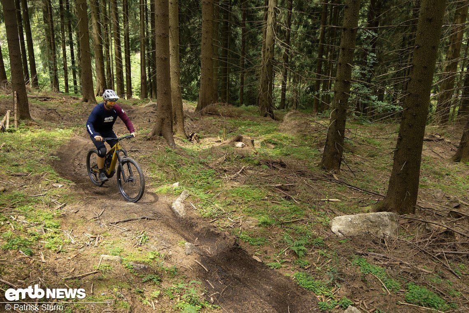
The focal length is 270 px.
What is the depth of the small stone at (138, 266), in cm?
427.7
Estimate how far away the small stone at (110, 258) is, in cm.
429.7
